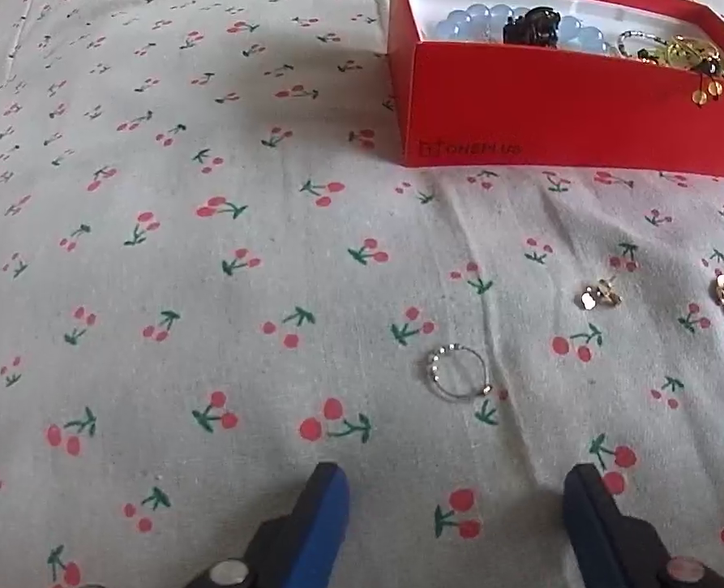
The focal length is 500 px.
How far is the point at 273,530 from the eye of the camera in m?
0.090

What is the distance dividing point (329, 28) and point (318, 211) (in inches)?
5.68

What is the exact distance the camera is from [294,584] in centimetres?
7.5

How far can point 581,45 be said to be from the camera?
0.596 ft

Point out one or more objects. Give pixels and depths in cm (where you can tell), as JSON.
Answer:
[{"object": "thin silver ring", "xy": [456, 373]}, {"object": "small gold earring", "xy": [599, 294], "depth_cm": 15.2}]

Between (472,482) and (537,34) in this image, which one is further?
(537,34)

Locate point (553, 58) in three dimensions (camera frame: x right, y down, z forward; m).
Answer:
(0.062, -0.084, 0.151)

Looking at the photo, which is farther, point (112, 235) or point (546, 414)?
point (112, 235)

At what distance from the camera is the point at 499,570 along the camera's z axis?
10.0 centimetres

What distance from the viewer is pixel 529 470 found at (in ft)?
0.382

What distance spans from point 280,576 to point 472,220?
0.131 m

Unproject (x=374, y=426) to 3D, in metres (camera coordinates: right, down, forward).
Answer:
(0.003, 0.034, 0.126)

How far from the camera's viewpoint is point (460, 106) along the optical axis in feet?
0.553

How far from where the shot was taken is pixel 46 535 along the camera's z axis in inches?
4.29

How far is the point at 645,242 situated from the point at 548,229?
3.9 centimetres

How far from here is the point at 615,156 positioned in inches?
7.45

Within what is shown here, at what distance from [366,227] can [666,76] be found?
0.417 ft

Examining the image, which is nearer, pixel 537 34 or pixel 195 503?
pixel 195 503
